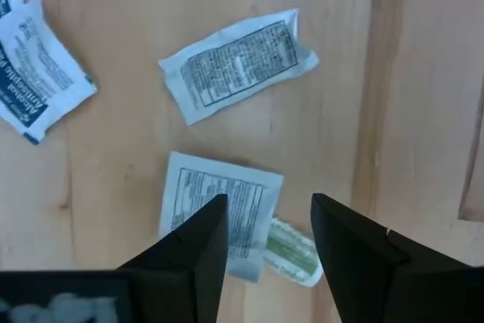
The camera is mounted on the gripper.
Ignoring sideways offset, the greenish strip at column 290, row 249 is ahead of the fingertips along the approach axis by 13 mm.
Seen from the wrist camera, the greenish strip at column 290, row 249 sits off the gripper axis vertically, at 27 mm down.
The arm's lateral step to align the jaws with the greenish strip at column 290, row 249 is 9 mm right.
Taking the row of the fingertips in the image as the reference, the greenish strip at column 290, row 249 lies below it.
